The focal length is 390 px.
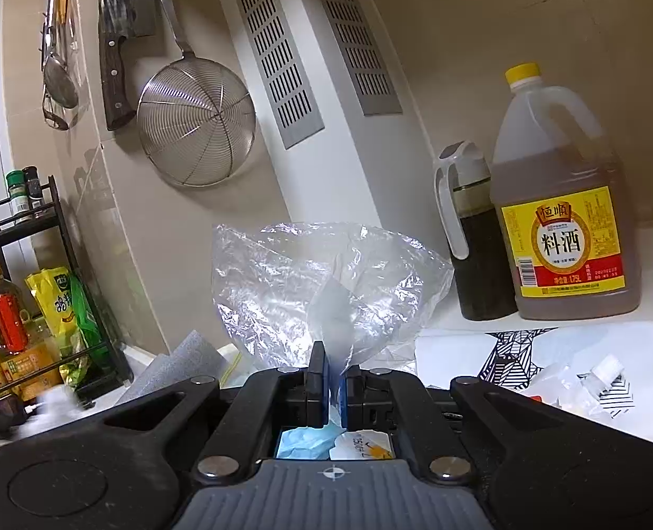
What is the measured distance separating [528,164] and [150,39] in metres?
0.464

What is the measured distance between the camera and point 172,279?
427 mm

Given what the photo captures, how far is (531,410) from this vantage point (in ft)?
0.236

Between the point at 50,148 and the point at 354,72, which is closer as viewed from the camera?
the point at 354,72

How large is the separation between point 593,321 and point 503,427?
33.5 centimetres

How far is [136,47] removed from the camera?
39.6cm

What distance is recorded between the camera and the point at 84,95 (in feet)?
1.293

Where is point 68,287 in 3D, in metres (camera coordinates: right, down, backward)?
(-0.464, 0.042, -0.601)

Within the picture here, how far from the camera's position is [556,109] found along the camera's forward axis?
0.998 feet

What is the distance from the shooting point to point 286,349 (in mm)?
147

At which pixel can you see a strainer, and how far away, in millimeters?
(195, 124), 403 millimeters

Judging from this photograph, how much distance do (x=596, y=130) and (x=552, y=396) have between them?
245mm

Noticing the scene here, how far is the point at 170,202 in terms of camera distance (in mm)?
433

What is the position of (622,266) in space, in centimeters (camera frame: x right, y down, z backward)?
(26.8, 0.2, -28.6)

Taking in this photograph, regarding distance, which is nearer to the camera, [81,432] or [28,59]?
[81,432]

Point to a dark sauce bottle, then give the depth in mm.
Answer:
(471, 235), 397 mm

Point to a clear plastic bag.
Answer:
[317,287]

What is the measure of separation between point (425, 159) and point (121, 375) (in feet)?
2.021

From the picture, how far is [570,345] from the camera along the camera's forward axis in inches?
9.85

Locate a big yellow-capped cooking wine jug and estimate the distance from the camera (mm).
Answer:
[565,219], 308 mm

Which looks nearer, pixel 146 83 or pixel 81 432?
pixel 81 432
